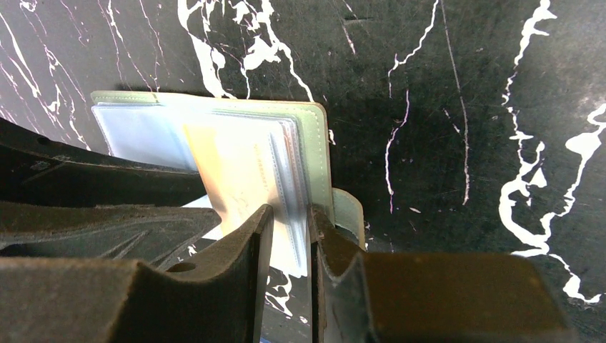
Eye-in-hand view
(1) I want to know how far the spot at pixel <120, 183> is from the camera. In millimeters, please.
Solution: Around 161 millimeters.
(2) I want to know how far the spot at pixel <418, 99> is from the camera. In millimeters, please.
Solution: Around 103 millimeters.
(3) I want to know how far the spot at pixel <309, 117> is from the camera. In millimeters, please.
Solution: Around 128 millimeters.
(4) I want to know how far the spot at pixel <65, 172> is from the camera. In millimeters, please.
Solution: Around 146 millimeters.
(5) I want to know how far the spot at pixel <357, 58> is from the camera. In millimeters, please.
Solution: Around 106 millimeters.
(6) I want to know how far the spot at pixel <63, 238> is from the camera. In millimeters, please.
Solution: Around 121 millimeters.
